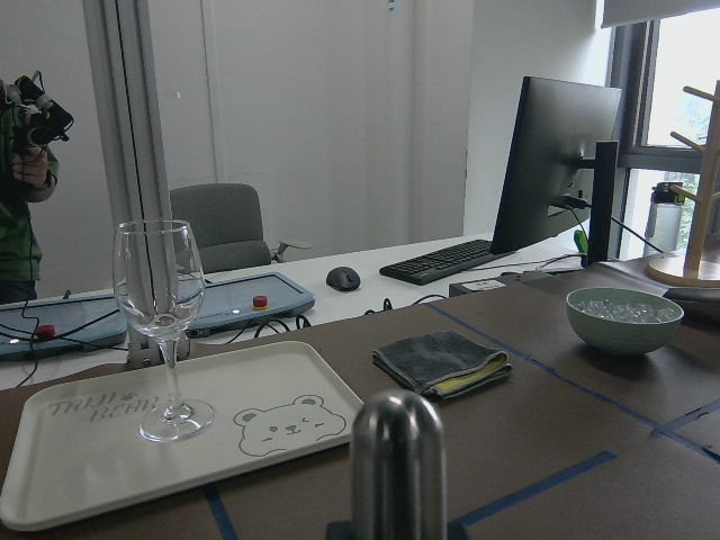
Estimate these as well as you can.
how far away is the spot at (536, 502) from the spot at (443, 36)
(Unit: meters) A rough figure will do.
2.37 m
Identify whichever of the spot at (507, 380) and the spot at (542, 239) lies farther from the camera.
the spot at (542, 239)
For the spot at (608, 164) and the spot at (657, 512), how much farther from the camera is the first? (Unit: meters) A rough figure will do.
0.66 m
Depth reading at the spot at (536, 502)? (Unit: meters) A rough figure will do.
0.41 m
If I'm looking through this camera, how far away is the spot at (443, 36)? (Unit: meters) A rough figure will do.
2.40 m
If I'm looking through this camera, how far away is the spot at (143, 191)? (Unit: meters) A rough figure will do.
0.58 m
